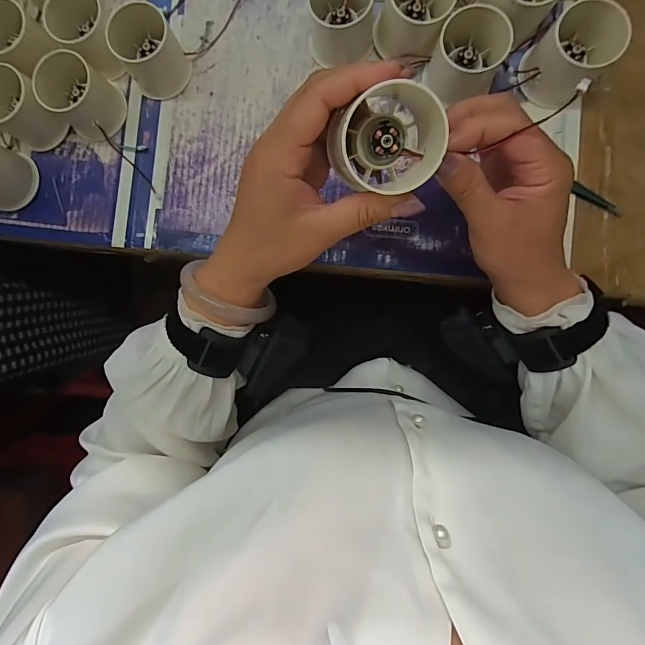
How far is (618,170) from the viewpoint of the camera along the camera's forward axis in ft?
1.065

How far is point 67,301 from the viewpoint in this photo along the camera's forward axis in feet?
2.029

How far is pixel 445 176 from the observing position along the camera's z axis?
0.220 meters

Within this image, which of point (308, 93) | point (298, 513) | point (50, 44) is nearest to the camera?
point (308, 93)

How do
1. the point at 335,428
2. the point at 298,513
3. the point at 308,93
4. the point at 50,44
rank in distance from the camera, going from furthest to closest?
the point at 50,44 > the point at 335,428 > the point at 298,513 > the point at 308,93

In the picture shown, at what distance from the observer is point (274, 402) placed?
388 mm

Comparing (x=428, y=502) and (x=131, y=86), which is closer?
(x=428, y=502)

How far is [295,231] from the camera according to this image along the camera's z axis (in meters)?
0.215

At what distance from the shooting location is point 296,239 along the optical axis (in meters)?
0.219

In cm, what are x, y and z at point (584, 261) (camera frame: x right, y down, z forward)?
(21.1, -5.0, 32.7)

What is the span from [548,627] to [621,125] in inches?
14.02

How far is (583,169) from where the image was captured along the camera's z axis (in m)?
0.326

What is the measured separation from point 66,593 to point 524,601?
0.627 feet

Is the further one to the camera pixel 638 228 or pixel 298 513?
pixel 638 228

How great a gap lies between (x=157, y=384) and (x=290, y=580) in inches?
6.07

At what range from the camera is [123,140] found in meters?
0.340

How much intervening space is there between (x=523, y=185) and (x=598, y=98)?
0.182 meters

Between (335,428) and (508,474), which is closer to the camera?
(508,474)

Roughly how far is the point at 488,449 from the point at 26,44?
0.471m

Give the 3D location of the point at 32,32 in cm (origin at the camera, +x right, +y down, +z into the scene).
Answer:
(-24.8, -24.8, 30.3)

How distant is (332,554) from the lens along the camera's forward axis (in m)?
0.197

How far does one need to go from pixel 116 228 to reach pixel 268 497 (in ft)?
0.903

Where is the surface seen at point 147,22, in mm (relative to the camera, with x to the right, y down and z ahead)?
(-152, -259, 311)
